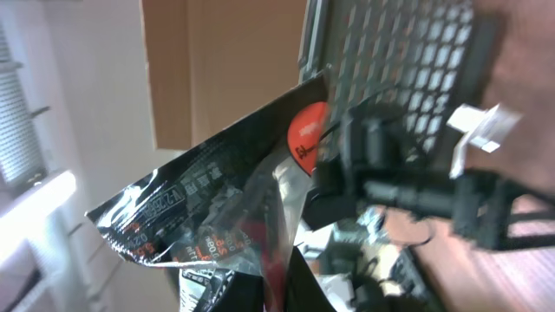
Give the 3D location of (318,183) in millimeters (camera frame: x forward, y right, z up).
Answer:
(327, 51, -33)

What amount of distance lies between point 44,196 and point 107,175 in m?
0.542

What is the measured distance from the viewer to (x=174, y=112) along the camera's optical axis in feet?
3.015

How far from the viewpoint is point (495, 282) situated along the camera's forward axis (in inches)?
14.76

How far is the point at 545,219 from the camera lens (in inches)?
11.82

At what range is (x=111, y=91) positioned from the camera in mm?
2418

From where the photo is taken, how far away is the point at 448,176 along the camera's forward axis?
0.978ft

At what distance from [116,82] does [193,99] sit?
191.0cm

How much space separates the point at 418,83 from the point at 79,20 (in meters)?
2.726

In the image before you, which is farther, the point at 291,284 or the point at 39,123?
the point at 39,123

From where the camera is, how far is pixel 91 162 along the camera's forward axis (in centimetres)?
260.5

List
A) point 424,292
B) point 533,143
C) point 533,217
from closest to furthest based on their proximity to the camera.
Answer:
point 533,217 → point 533,143 → point 424,292

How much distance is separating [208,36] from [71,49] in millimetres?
2178

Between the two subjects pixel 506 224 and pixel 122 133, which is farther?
pixel 122 133

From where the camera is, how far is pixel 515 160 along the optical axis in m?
0.366

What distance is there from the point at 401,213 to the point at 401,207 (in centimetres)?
38.4

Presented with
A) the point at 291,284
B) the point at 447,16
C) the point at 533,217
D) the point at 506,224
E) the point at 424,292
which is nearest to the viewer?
the point at 291,284

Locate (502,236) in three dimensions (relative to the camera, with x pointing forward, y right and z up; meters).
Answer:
(0.234, 0.191, -0.068)

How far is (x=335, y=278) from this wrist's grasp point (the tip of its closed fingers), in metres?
0.419

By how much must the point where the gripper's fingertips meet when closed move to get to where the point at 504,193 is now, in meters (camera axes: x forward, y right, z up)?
(0.141, 0.194, 0.002)

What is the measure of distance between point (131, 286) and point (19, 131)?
6.011ft

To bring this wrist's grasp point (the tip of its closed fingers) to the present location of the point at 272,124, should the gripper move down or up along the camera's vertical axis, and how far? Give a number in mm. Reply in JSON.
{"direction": "up", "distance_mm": 44}

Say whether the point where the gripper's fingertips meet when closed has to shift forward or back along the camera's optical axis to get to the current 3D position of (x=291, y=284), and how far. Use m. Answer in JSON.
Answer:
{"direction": "back", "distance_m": 0.027}

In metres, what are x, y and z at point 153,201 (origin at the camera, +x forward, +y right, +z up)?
(0.081, -0.035, -0.013)

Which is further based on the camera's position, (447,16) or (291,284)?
(447,16)

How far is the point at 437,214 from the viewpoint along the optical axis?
300 mm

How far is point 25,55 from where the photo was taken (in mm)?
2318
